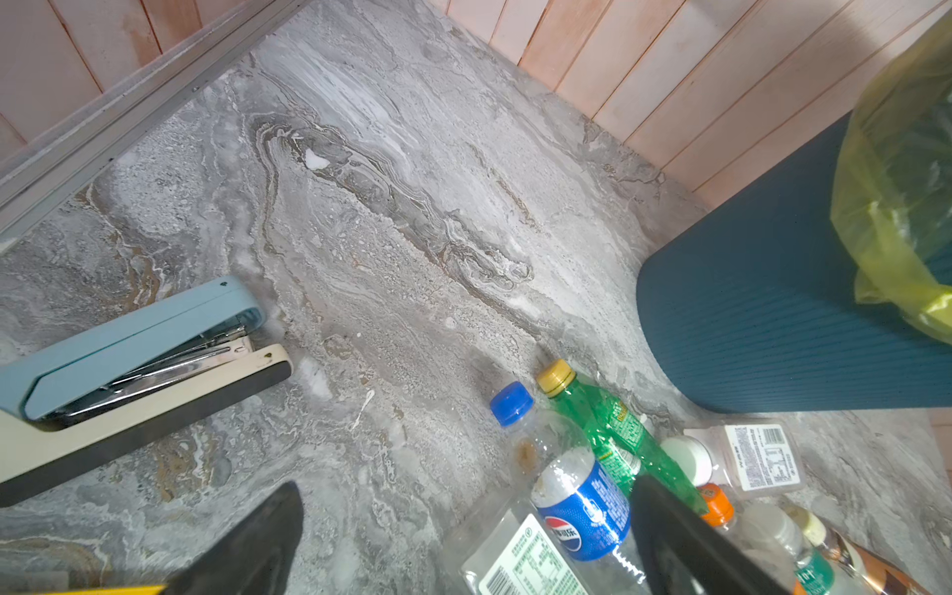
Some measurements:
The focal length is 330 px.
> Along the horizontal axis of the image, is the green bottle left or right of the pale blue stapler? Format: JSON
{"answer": "right"}
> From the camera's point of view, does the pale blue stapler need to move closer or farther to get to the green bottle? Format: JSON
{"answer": "farther"}
